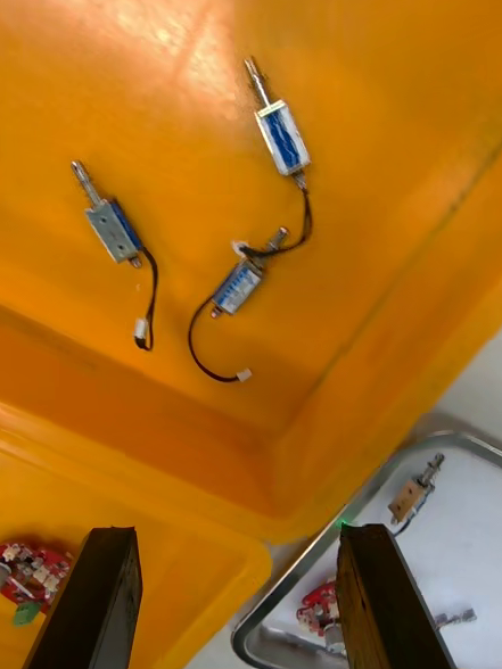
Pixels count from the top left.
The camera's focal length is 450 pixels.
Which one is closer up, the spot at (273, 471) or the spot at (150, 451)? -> The spot at (150, 451).
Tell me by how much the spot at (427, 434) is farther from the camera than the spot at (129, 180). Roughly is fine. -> 68 millimetres.
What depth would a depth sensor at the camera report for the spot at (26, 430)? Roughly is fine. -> 207 millimetres.
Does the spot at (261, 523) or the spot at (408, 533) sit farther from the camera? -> The spot at (408, 533).
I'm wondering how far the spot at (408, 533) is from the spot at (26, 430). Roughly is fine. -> 267 millimetres.
